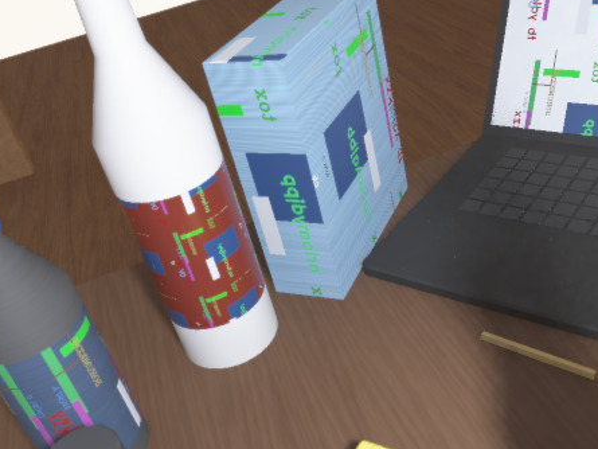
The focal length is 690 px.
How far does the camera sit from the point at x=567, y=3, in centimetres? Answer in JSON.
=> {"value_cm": 64.0}
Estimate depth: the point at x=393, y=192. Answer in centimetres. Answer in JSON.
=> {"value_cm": 63.6}
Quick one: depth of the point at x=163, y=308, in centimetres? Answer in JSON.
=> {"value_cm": 60.2}
